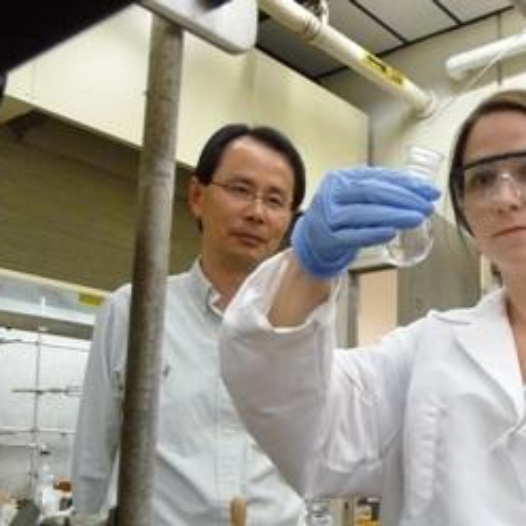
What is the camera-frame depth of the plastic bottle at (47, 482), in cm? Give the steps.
Edges: (41, 448), (56, 513)
Real size across the view ≈ 22.4 cm
Size in the image = √((56 − 41)² + (513 − 448)²) = 67 px
Focal length ≈ 810 px
Distance = focal length × real size / size in the image = 810 × 22.4 / 67 = 270.8 cm
